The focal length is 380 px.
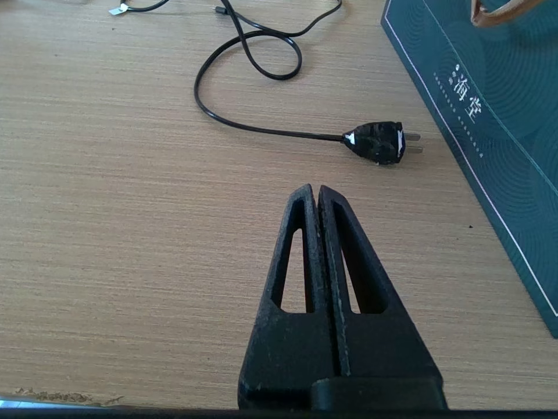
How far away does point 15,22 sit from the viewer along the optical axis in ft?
1.17

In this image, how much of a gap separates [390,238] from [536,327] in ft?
0.33

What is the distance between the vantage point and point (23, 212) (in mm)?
253

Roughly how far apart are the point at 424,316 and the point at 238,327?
11.0 centimetres

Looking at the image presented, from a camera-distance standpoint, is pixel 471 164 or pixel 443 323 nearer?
pixel 443 323

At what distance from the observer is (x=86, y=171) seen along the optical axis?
0.27 metres

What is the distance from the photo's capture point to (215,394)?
19.7cm

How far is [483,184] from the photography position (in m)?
0.26

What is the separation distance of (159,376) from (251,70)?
25.1 cm

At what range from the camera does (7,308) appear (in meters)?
0.22

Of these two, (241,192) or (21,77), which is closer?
(241,192)

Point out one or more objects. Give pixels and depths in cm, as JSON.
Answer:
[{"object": "dark green bag", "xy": [550, 145], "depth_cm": 19.9}, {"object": "black plug", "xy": [376, 141], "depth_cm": 26.4}]

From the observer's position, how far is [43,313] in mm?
218

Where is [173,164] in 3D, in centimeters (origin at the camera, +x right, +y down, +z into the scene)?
(-7.7, -3.2, 27.5)

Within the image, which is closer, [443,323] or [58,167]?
[443,323]

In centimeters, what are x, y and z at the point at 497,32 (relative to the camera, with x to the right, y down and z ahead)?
(13.2, -10.6, 22.3)

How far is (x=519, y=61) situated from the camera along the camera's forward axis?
0.21 m

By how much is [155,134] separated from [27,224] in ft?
0.35
